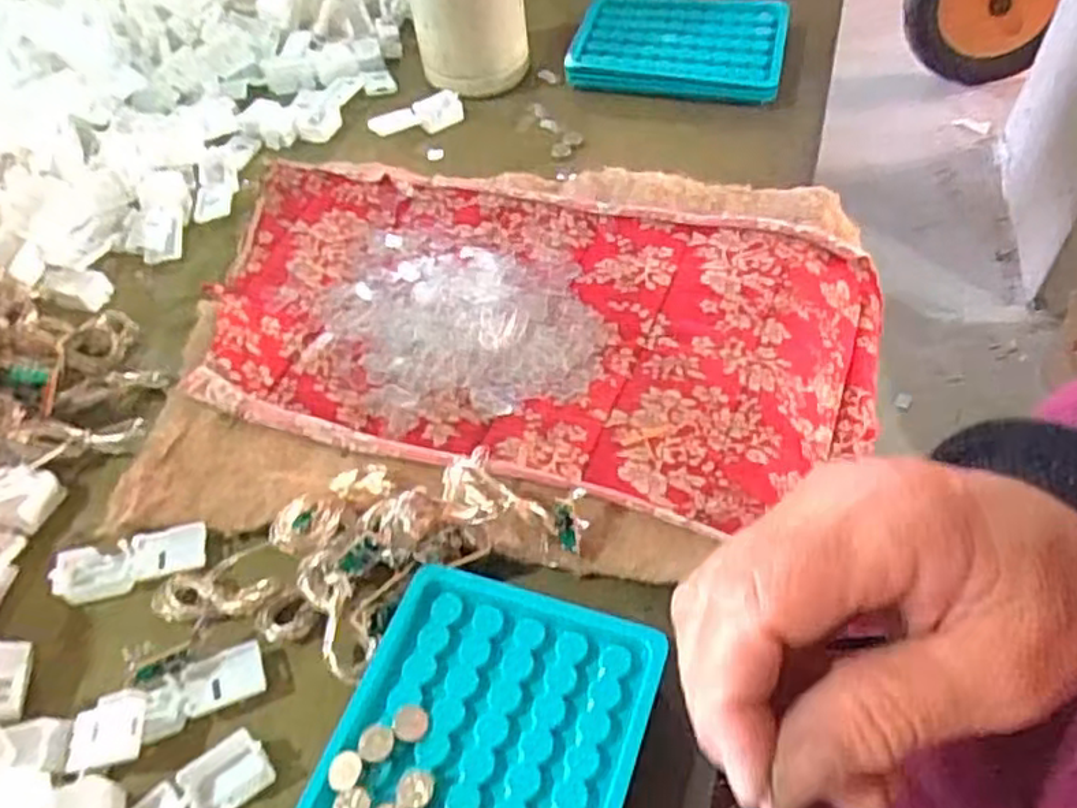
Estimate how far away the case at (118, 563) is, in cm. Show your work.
Endpoints: (49, 583), (206, 548)
True span: about 6.4 cm
Span in pixels = sqrt((206 - 49)^2 + (583 - 548)^2) = 161 px
Focal length: about 850 px
Depth = focal length * true span / span in pixels = 850 * 6.4 / 161 = 33.8 cm
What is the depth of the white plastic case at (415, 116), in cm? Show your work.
Endpoints: (376, 136), (462, 103)
True span: about 5.6 cm
Span in pixels = sqrt((462 - 376)^2 + (136 - 103)^2) = 92 px
Depth = focal length * true span / span in pixels = 850 * 5.6 / 92 = 51.7 cm
